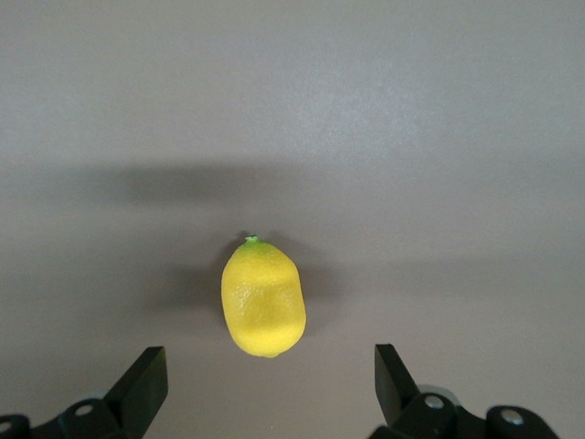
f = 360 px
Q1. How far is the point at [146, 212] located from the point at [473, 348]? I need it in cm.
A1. Approximately 30.6 centimeters

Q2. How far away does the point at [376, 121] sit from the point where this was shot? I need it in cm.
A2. Approximately 27.0 centimeters

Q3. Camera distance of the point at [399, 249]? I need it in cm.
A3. Approximately 29.3 centimeters

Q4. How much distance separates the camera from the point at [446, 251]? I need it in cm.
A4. Approximately 29.5 centimeters

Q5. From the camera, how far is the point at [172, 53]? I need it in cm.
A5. Approximately 25.6 centimeters

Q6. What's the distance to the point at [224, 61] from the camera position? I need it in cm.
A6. Approximately 25.8 centimeters

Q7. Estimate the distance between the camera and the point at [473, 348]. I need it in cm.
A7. Approximately 31.6 centimeters

